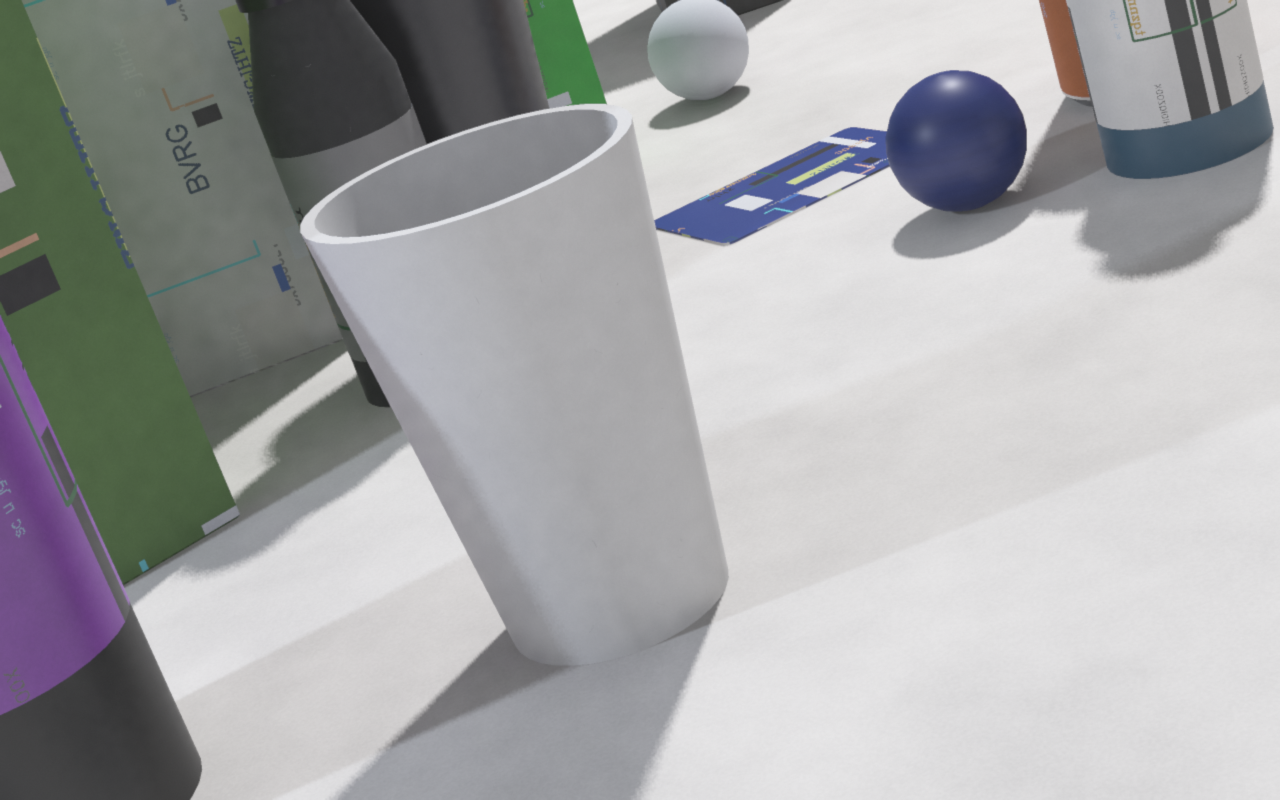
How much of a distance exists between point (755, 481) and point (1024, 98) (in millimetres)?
264

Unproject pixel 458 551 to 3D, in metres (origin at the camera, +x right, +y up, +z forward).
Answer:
(-0.044, -0.037, 0.517)

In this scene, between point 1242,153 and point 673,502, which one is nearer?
point 673,502

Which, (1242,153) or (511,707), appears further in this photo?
(1242,153)

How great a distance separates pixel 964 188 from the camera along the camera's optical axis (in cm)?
60.9

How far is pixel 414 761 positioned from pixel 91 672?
0.216 feet

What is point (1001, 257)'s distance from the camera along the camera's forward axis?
58.4cm

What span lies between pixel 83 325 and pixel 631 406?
0.19m

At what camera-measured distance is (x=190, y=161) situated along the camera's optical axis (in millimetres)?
674

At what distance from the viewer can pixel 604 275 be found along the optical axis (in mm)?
411

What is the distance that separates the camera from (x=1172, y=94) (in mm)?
589

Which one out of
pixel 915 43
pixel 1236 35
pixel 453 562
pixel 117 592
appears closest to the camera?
pixel 117 592

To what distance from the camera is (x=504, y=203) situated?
0.40 meters

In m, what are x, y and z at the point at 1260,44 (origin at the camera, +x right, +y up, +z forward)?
(0.199, 0.114, 0.686)

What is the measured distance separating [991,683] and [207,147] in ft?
1.22

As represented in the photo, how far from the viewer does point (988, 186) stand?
61.0 centimetres

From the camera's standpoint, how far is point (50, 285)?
0.54m
